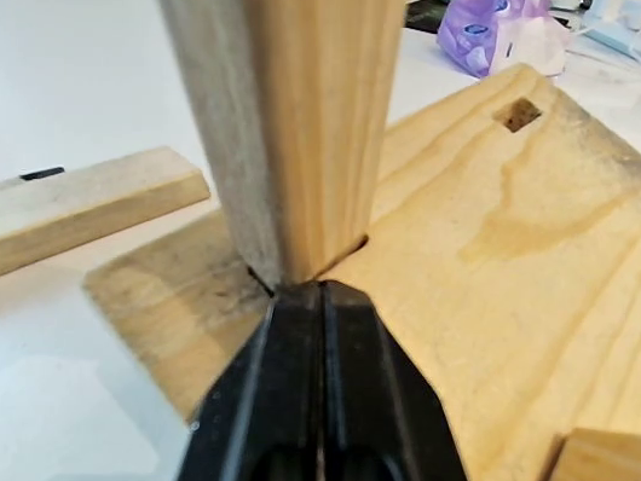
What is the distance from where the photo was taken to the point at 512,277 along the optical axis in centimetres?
12.0

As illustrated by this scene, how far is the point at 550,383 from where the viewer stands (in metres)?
0.102

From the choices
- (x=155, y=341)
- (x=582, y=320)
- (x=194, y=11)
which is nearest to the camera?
(x=194, y=11)

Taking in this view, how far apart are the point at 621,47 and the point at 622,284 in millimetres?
590

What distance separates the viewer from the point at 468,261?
0.120 m

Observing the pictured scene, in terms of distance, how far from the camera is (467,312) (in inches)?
4.27

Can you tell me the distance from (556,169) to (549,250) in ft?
0.147

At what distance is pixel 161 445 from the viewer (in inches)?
4.49

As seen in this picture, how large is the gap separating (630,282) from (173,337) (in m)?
0.154

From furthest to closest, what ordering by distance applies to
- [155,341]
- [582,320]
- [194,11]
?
1. [582,320]
2. [155,341]
3. [194,11]

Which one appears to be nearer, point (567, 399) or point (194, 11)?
point (194, 11)

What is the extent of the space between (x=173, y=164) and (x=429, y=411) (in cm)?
21.4

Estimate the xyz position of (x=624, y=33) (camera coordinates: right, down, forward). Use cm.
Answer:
(42.2, -28.7, 54.3)

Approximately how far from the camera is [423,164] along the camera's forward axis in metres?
0.143

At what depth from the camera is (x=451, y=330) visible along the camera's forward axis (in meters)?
0.104

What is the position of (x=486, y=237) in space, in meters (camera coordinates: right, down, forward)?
(0.057, -0.001, 0.128)

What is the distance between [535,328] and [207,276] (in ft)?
0.324

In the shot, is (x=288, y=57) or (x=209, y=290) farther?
(x=209, y=290)

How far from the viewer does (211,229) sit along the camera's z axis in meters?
0.111

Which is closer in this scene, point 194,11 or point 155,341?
point 194,11

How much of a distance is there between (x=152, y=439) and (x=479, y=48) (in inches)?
18.46

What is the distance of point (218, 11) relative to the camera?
0.214 ft

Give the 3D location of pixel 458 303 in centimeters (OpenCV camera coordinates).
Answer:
(4.1, 1.9, 11.0)
